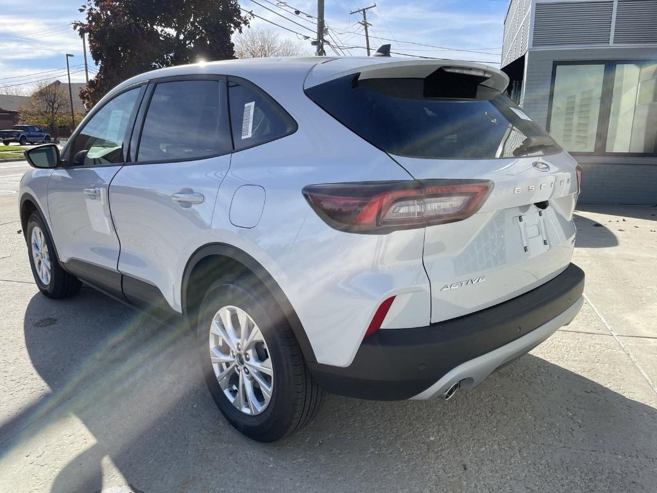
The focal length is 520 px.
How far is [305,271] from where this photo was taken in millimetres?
2057

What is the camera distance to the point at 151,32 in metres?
15.4

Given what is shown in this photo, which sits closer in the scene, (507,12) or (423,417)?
(423,417)

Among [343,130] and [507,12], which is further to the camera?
[507,12]

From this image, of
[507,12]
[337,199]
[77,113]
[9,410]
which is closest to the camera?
[337,199]

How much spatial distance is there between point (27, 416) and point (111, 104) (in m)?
2.02

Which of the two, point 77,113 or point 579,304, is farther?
point 77,113

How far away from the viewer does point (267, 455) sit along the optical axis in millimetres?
2469

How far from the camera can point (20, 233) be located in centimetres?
747

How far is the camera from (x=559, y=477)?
2277 millimetres

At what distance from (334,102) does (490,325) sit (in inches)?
44.1

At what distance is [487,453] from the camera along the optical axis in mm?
2449

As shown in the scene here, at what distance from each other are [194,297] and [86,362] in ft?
3.95

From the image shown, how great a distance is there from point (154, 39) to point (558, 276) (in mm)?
15471

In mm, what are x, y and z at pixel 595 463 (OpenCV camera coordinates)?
(1206, 982, 2365)

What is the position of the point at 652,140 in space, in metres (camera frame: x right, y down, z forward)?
(6.22, -2.04, 10.02)

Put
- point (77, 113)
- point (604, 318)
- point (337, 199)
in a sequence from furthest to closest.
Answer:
point (77, 113), point (604, 318), point (337, 199)

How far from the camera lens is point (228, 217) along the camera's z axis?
2.35 meters

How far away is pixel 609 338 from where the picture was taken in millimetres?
3701

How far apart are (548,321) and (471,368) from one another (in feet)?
1.91

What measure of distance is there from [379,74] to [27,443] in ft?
8.03

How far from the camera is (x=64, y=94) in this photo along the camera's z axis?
2317 inches

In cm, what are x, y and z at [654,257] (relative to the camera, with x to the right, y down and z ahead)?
(362, 12, 580)
